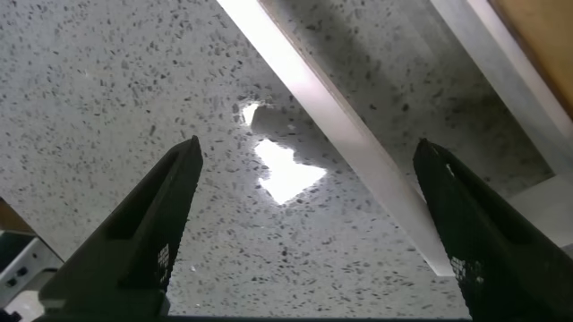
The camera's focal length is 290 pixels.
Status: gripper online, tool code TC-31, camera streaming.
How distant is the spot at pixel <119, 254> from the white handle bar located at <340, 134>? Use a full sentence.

A string stretched from the white handle bar located at <340, 134> to the spot at pixel <119, 254> would measure 77 millimetres.

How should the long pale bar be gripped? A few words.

Across its narrow width

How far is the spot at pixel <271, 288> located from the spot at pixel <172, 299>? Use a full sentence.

The segment joining the spot at pixel <271, 288> and the spot at pixel <172, 299> has a length of 83 millimetres.

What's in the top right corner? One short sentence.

It is a brown surface with a pale grey-white edge.

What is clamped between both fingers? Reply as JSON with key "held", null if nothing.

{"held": null}

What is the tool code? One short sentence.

The tool code is TC-31.

